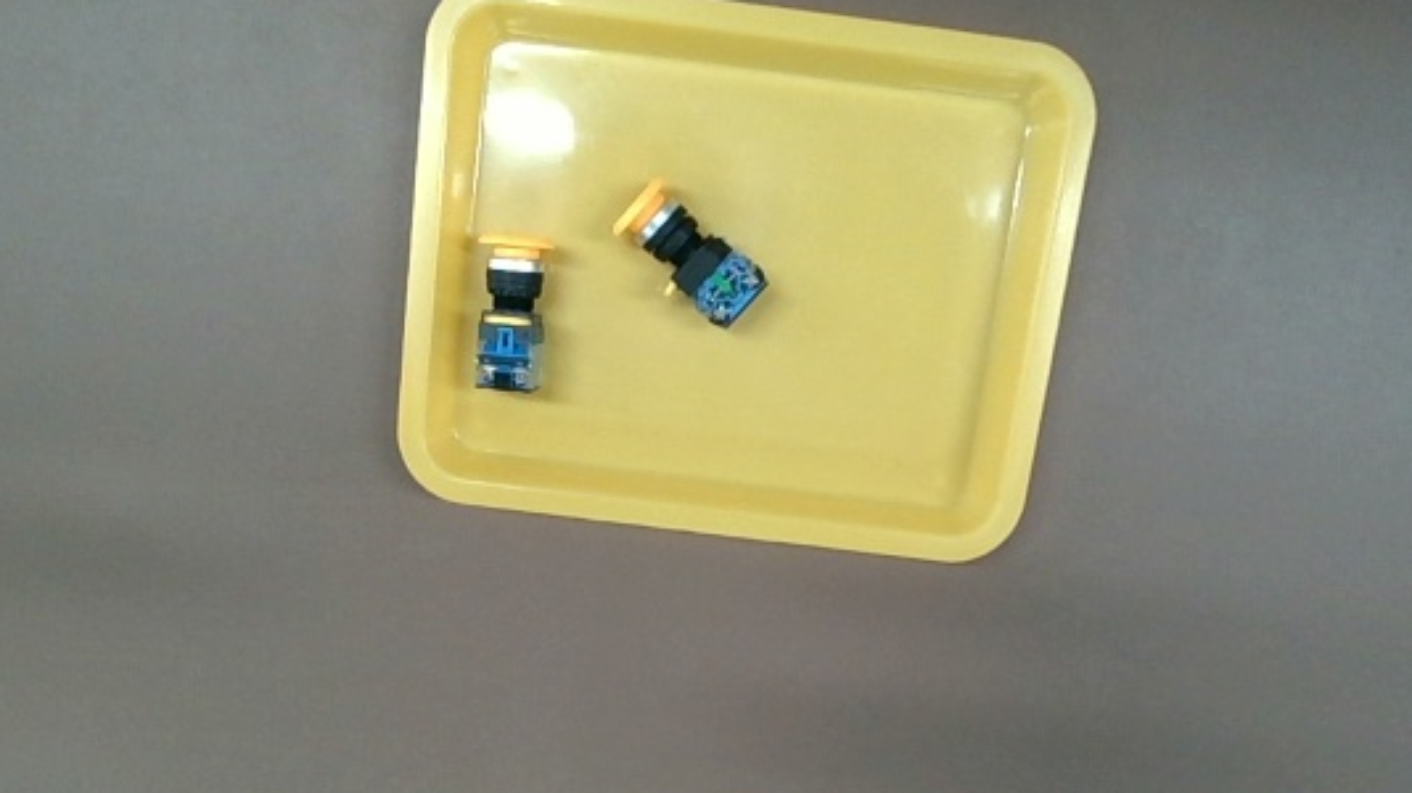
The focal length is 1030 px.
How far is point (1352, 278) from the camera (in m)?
0.54
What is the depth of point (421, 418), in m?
0.54
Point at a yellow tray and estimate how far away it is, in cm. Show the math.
Location: (895, 167)
Opposite edges: (414, 229), (1059, 310)
Apparent size = √((1059 - 414)² + (310 - 229)²) = 650 px
True size ≈ 33.5 cm
Distance from the camera = focal length × true size / apparent size = 1030 × 33.5 / 650 = 53.1 cm
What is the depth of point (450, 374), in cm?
55.1
